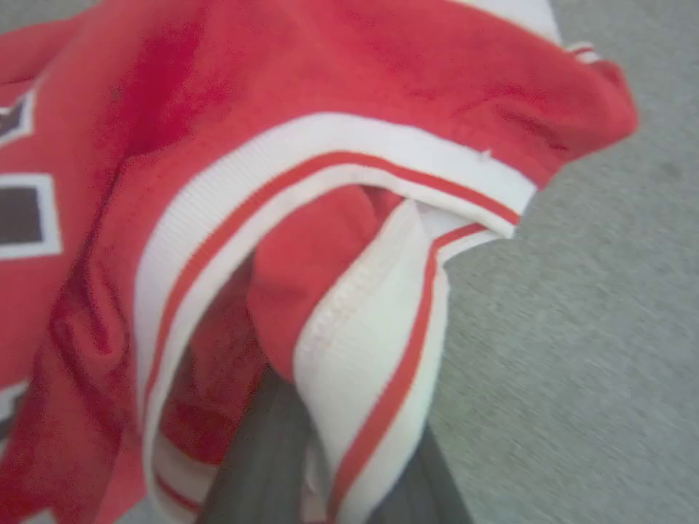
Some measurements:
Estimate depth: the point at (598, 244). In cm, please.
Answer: Around 13 cm
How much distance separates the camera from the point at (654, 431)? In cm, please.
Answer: Around 13 cm
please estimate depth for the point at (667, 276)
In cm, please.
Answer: Around 13 cm
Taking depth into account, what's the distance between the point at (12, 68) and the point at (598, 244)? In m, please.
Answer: Around 0.20 m
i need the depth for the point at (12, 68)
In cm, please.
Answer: Around 10 cm
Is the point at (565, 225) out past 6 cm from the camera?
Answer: Yes
